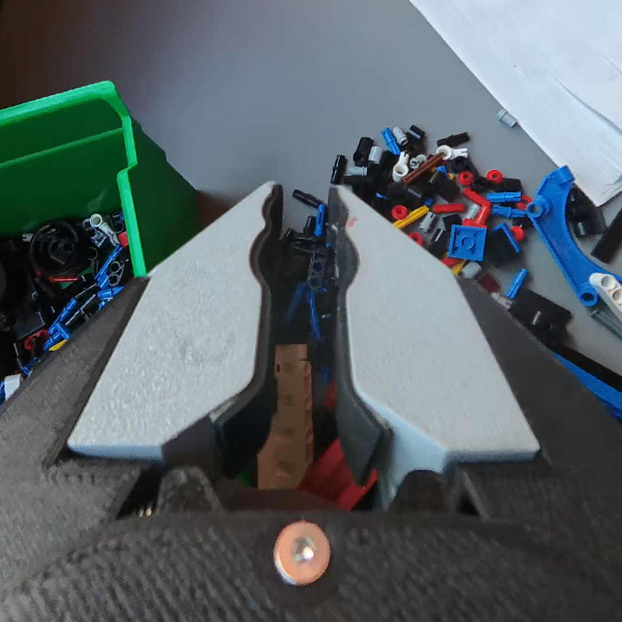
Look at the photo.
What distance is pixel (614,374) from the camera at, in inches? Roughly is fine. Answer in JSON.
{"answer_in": 9}
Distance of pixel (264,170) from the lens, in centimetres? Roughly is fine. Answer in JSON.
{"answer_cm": 25}
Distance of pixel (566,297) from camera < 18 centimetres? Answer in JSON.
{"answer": false}
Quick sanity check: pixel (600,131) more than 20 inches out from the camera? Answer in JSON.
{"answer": false}
